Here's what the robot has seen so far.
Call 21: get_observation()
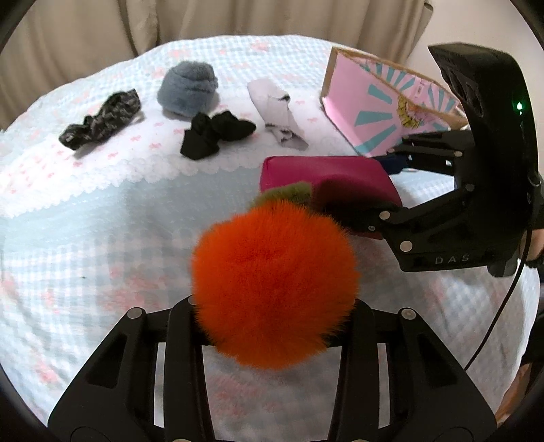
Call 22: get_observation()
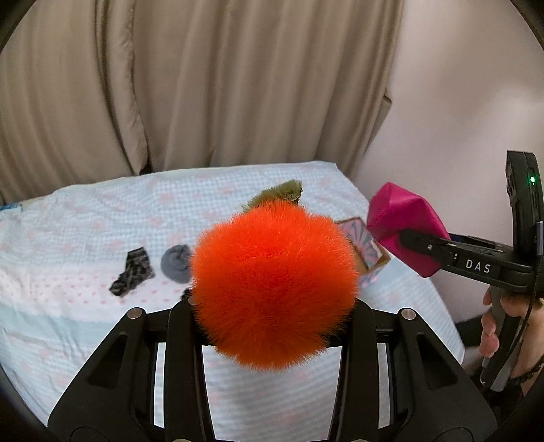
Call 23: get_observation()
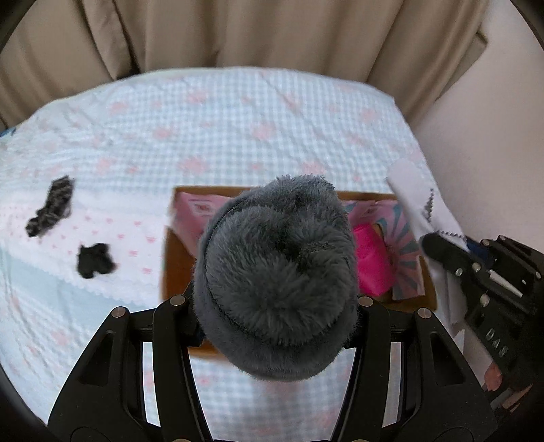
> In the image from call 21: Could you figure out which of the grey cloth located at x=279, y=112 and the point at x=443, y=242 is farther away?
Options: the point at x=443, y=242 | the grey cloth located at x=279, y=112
the grey cloth located at x=279, y=112
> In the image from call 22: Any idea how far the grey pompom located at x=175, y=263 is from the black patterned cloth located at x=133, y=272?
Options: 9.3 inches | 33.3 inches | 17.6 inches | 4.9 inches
4.9 inches
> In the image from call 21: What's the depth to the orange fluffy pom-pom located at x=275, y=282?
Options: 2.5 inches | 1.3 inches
2.5 inches
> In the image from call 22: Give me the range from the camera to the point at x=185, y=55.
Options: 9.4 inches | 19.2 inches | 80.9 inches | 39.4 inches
19.2 inches
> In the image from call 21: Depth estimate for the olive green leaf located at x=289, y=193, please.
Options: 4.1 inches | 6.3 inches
4.1 inches
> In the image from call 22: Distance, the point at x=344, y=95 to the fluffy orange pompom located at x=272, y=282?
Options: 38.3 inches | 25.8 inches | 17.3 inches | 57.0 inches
38.3 inches
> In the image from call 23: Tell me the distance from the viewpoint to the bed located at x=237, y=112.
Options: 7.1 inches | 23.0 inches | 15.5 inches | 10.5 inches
15.5 inches
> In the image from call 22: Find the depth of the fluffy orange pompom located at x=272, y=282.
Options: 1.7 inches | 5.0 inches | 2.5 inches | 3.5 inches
2.5 inches
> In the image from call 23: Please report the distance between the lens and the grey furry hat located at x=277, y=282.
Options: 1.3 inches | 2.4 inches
2.4 inches
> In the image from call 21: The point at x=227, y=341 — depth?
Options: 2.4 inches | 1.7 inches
2.4 inches
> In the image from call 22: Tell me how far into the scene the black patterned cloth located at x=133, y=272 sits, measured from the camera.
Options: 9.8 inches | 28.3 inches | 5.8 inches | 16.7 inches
16.7 inches
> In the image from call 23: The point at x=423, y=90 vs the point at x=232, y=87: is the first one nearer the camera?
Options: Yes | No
No
